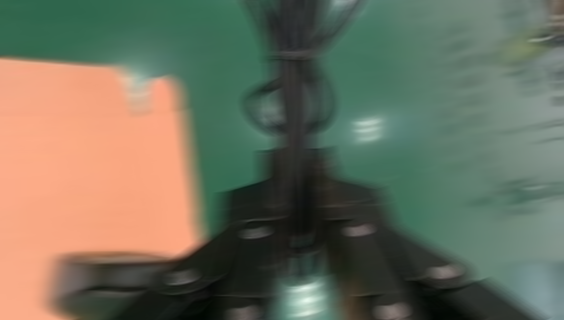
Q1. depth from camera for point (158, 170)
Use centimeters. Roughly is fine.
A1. about 50 cm

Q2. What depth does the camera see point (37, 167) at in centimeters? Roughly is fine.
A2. about 42 cm

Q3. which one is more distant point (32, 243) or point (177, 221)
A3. point (177, 221)

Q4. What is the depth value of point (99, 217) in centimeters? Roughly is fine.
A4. about 45 cm

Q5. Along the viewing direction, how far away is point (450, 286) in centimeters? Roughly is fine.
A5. about 10 cm

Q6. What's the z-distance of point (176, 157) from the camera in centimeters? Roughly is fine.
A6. about 52 cm

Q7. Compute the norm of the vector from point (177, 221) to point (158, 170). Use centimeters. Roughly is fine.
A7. about 5 cm

